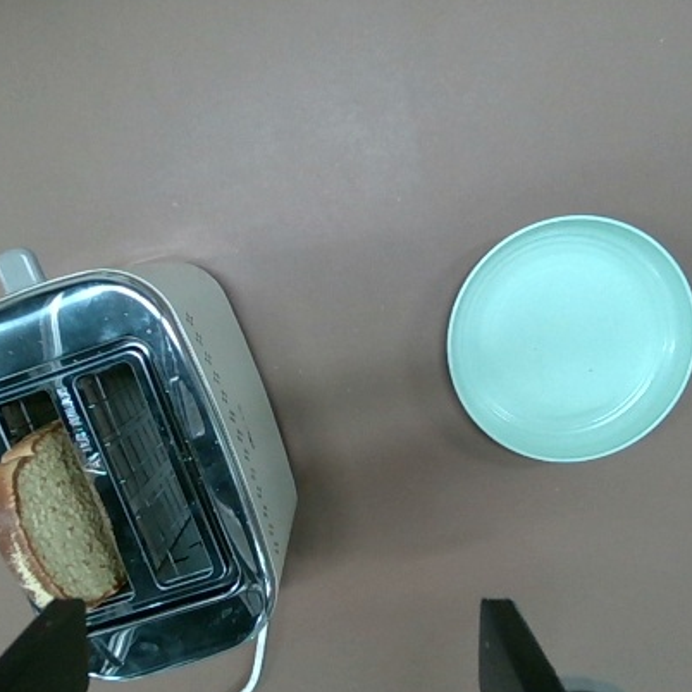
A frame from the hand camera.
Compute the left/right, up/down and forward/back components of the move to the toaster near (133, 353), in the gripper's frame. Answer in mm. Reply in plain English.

The gripper should go 100 mm to the left, 47 mm up and 218 mm forward.

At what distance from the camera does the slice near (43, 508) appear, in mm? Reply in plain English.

Roughly 372 mm from the viewpoint.

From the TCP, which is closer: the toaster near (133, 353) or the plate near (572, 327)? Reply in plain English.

Closest is the toaster.

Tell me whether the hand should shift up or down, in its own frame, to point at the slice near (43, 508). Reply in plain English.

In the gripper's frame, the vertical direction toward the slice near (43, 508) is down.

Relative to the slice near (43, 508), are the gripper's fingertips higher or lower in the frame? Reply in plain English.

The gripper's fingertips are lower in the frame.

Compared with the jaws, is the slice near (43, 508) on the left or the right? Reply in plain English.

Going by the photo, left.

